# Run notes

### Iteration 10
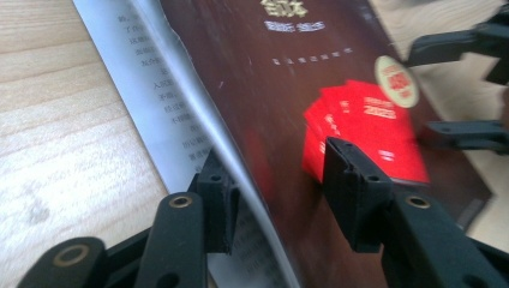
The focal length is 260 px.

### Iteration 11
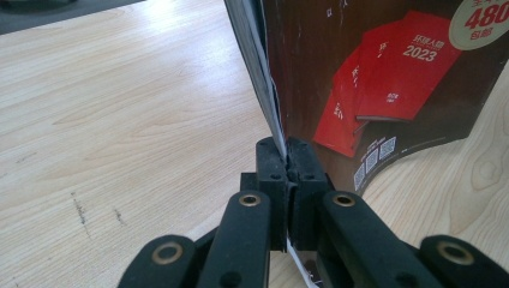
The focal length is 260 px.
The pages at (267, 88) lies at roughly 8.5cm from the camera.
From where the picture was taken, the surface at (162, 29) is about 34.4cm away.
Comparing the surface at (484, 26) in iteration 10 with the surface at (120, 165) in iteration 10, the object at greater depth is the surface at (484, 26) in iteration 10.
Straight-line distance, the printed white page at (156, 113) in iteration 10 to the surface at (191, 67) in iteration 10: 3.1cm.
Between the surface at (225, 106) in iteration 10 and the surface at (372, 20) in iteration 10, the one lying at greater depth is the surface at (372, 20) in iteration 10.
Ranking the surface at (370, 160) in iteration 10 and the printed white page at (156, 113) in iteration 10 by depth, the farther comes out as the printed white page at (156, 113) in iteration 10.
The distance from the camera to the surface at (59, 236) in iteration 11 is 17.6cm.
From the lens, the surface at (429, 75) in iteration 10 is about 22.7cm away.
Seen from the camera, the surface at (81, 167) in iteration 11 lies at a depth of 20.8cm.
